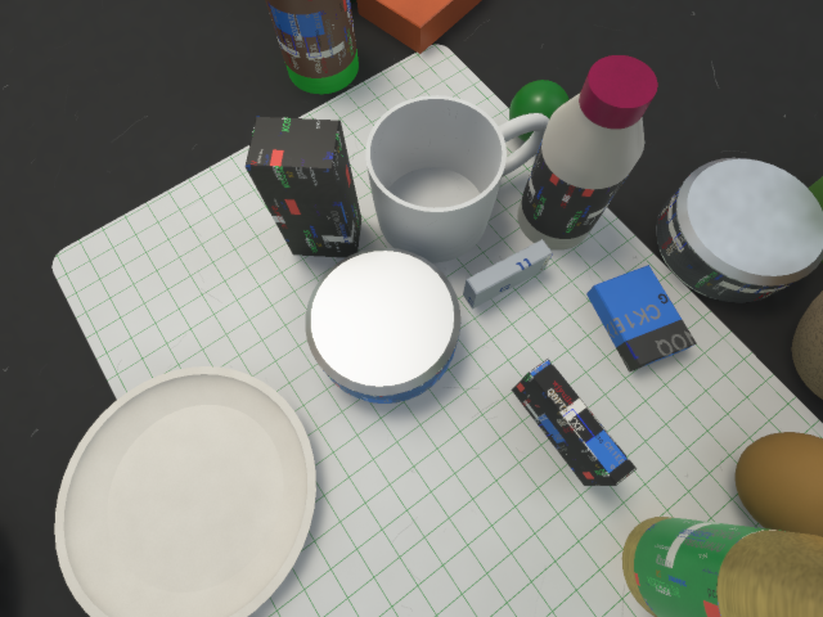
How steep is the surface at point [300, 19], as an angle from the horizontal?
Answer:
Roughly 90 degrees
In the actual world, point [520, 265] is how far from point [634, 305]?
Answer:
Roughly 0.071 m
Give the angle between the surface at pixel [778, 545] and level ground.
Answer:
Roughly 70 degrees
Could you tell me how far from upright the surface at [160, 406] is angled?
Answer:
Roughly 64 degrees
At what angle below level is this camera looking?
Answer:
Roughly 70 degrees
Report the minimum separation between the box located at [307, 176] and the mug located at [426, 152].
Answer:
Roughly 0.009 m
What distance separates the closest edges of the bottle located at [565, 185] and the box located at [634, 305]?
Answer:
Roughly 0.032 m
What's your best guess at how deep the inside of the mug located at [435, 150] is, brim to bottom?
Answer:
Roughly 0.061 m
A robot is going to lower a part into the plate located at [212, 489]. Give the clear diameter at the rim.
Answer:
Roughly 0.125 m
